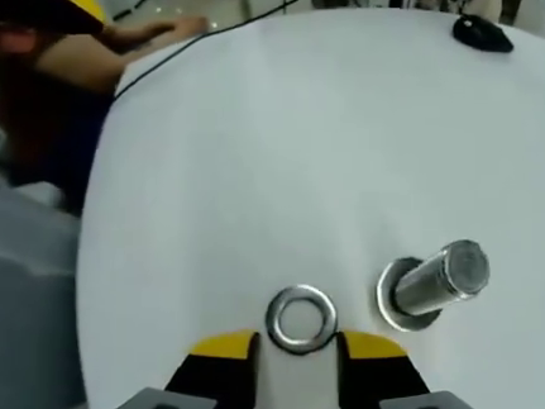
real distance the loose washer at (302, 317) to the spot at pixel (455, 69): 274 millimetres
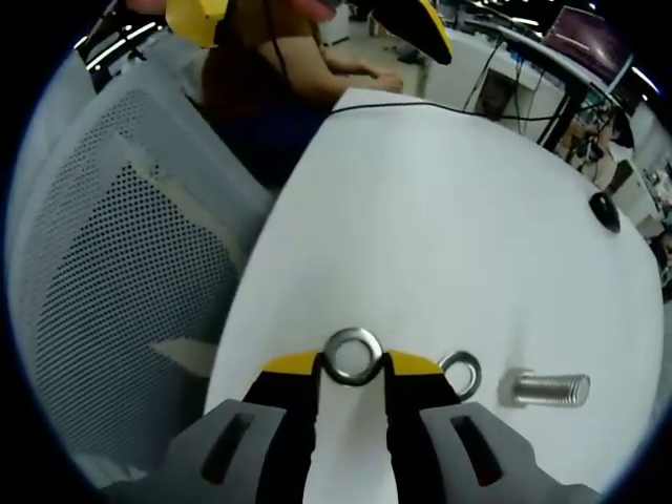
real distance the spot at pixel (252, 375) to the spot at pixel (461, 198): 211 millimetres
